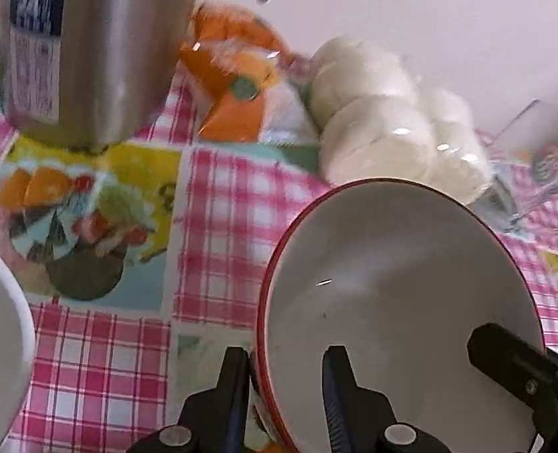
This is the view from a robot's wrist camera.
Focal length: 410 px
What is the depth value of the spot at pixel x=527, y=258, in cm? About 35.8 cm.
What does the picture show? A close view of a red-rimmed, pale dish by dark gripper fingers, over a colourful checked tablecloth with other items behind.
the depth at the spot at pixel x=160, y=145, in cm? About 25.8 cm.
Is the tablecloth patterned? Yes, it is.
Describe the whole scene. A round, pale dish with a red rim is tilted up near black gripper fingers. It is above a patterned tablecloth with pink checks and colourful printed panels. Behind it are a shiny metal container, an orange packet, some rounded white objects and what looks like clear glassware.
